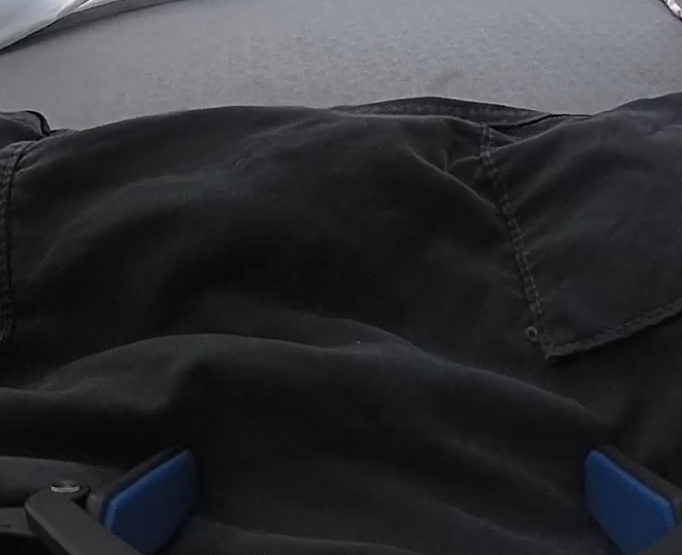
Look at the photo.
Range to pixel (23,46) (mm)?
379 mm
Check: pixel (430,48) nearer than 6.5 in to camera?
No
